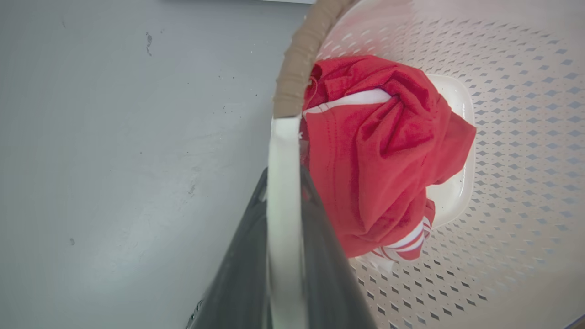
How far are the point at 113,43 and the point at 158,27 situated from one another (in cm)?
9.3

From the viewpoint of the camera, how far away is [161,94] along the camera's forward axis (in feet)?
1.384

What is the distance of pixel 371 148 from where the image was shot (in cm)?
13.5

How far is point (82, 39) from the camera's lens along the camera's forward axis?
413 mm

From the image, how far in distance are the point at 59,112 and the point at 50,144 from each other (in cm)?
6.4

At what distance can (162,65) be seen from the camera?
0.433m

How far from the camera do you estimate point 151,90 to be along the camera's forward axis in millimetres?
426

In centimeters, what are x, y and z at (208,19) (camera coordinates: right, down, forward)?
(-17.1, -27.8, 45.0)

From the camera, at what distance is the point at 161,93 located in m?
0.422

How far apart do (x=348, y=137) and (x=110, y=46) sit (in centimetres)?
52.3

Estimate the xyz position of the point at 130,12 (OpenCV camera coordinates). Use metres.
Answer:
(-0.319, -0.284, 0.425)

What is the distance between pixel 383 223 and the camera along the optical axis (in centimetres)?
15.5

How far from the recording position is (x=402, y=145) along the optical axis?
0.145 m

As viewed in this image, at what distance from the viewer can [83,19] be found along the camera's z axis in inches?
16.16

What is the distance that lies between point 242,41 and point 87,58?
30.6cm

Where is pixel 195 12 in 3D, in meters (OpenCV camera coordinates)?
(-0.197, -0.294, 0.448)
